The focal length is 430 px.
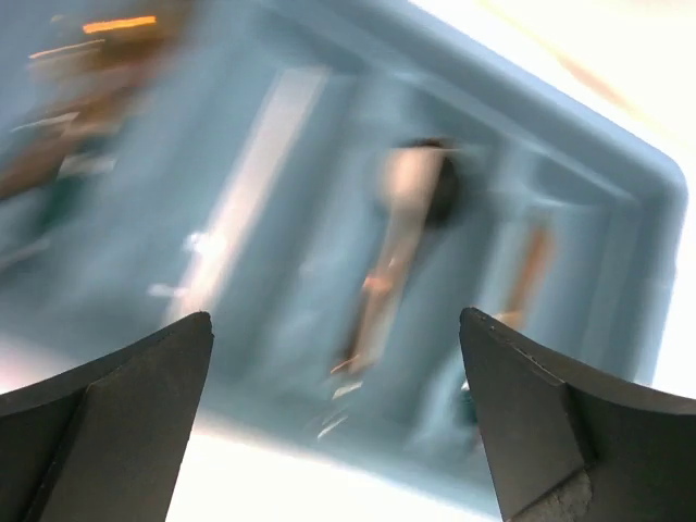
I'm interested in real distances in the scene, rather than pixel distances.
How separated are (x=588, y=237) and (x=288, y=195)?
270 millimetres

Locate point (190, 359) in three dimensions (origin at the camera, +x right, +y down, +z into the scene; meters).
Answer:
(-0.048, 0.029, 0.129)

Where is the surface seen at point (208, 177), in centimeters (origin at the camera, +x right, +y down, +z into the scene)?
(-10.0, -6.1, 30.2)

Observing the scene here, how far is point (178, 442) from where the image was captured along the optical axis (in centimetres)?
12.0

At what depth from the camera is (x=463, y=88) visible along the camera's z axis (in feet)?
1.049

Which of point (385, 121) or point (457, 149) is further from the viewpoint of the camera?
point (457, 149)

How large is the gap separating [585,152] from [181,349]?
34.1 centimetres

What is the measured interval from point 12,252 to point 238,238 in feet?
0.477

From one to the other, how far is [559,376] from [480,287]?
23.2 centimetres

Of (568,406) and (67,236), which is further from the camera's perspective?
(67,236)

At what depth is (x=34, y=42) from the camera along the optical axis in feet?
0.907

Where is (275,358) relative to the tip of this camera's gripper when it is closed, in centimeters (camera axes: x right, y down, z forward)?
(-4.9, 4.9, 16.2)

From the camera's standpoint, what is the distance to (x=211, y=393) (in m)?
0.308

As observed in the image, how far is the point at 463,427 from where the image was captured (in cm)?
33.6

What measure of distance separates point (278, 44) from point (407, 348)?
0.834ft

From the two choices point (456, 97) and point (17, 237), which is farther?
point (456, 97)

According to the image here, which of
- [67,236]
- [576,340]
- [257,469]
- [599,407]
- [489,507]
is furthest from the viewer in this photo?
[576,340]

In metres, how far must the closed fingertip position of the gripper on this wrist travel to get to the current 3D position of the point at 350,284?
0.179

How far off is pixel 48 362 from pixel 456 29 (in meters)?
0.355

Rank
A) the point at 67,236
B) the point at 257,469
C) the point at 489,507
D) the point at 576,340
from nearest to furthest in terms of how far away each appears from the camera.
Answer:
the point at 489,507 < the point at 67,236 < the point at 257,469 < the point at 576,340

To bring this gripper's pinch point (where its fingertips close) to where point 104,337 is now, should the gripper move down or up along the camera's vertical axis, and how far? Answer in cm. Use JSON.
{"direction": "down", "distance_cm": 2.3}

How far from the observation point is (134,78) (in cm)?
30.2

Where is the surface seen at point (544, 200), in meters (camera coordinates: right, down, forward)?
(0.179, -0.058, 0.394)

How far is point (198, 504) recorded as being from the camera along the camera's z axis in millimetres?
300

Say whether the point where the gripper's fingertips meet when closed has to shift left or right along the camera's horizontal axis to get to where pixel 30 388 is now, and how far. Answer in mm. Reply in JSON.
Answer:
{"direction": "left", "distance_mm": 58}

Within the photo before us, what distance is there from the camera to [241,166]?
317mm

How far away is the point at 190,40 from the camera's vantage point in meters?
0.311
